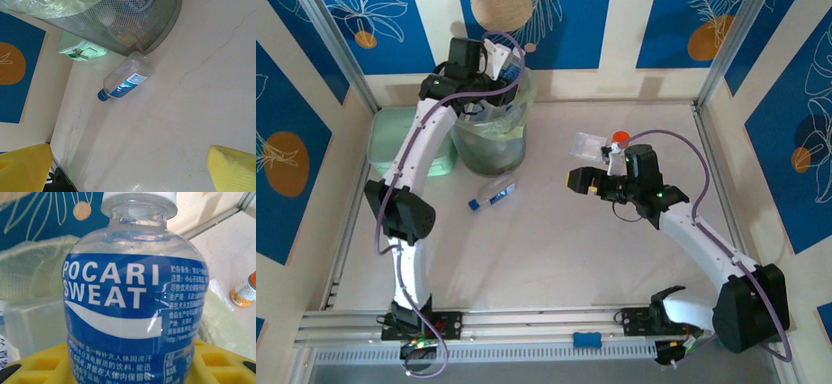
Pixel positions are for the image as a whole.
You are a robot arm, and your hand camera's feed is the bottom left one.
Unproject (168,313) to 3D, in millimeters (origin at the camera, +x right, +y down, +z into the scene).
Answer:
(14, 9, 55)

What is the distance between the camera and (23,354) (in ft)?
0.339

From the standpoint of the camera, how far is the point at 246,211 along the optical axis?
0.599 metres

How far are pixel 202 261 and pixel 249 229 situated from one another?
2.110 feet

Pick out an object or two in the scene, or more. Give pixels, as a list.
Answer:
- clear plastic bottle [134, 296]

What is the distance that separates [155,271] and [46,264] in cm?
16.0

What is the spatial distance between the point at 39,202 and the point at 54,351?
0.256 metres

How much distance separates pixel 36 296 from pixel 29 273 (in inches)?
1.68

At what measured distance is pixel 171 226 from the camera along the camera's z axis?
48.7 cm

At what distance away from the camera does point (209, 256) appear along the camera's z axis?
0.494 m

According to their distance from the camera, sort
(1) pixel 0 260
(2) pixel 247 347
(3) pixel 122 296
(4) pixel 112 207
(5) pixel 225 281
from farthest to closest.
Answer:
(5) pixel 225 281 > (2) pixel 247 347 > (1) pixel 0 260 > (4) pixel 112 207 > (3) pixel 122 296

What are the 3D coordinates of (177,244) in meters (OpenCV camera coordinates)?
(0.020, -0.018, 0.064)

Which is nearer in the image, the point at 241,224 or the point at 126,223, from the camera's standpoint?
the point at 126,223

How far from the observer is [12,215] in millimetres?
236

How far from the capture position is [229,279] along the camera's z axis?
45.4 centimetres

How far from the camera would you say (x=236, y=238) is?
52.4 cm

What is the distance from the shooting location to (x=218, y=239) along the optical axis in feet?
1.721

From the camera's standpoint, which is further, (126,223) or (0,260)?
(0,260)
